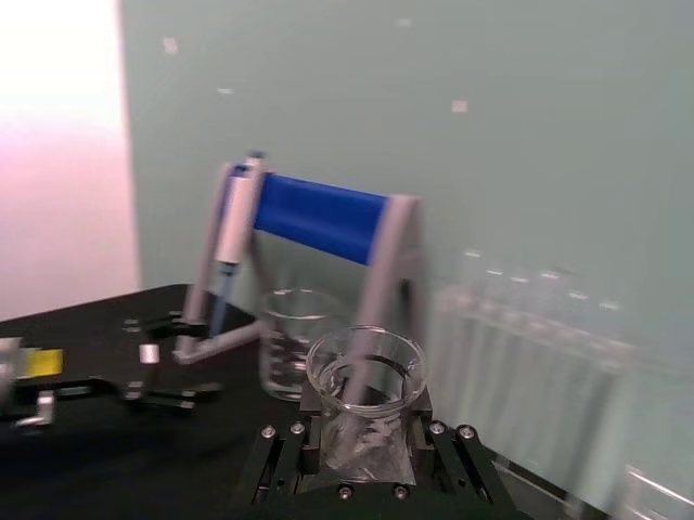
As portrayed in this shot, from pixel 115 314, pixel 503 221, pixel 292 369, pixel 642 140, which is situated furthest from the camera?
pixel 115 314

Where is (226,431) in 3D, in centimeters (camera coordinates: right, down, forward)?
(-12.9, 18.7, 46.3)

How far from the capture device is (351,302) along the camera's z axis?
59.0 cm

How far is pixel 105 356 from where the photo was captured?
0.350 meters

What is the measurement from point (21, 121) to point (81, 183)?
0.156m

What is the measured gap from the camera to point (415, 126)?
46.9 cm

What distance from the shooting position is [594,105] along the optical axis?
35.0cm

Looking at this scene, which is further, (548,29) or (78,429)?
(78,429)

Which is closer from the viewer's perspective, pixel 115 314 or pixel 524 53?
pixel 524 53

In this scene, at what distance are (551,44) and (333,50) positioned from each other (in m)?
0.263

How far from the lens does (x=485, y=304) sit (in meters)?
0.391

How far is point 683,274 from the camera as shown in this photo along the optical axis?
1.081 feet

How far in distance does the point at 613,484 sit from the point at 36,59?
111.5 centimetres

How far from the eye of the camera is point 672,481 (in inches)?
14.14

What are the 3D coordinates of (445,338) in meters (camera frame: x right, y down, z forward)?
(0.099, 0.077, 0.419)

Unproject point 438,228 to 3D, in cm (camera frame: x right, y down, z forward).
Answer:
(10.4, -3.6, 47.4)

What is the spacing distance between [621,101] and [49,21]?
977mm

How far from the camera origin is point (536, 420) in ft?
1.397

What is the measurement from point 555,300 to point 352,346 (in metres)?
0.252

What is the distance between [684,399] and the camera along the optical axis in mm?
343

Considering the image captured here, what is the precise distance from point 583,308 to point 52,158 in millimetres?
999

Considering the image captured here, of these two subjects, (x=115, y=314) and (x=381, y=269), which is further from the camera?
(x=115, y=314)

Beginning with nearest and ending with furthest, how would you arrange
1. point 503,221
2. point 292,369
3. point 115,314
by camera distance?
point 503,221
point 292,369
point 115,314
